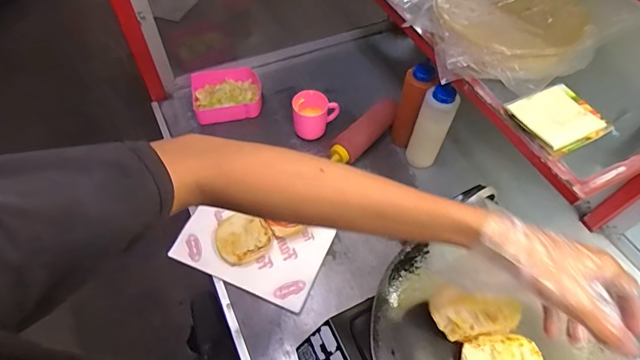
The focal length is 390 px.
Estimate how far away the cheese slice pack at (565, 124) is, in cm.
50.7
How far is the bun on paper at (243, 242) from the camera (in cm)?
69.1
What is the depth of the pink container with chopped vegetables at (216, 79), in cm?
88.4
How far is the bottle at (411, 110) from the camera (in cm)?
76.2
